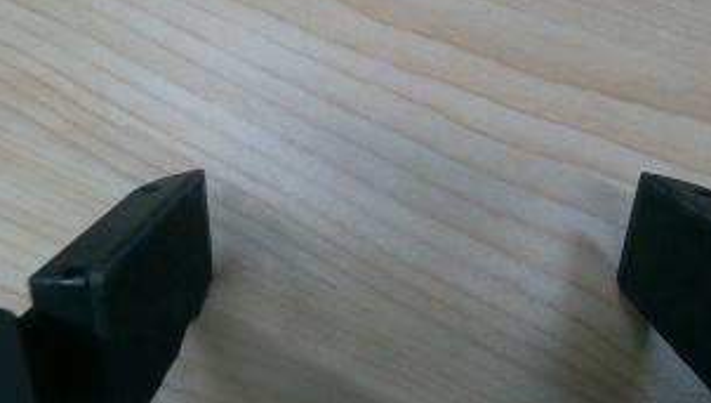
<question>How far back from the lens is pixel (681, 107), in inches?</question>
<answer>4.6 in</answer>
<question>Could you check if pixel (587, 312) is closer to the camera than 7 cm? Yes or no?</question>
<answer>no</answer>
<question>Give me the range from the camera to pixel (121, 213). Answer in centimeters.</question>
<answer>7.5 cm</answer>
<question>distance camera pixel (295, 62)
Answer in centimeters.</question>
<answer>12.5 cm</answer>
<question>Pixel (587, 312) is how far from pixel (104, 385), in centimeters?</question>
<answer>8.3 cm</answer>
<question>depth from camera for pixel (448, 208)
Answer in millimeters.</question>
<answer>108 mm</answer>
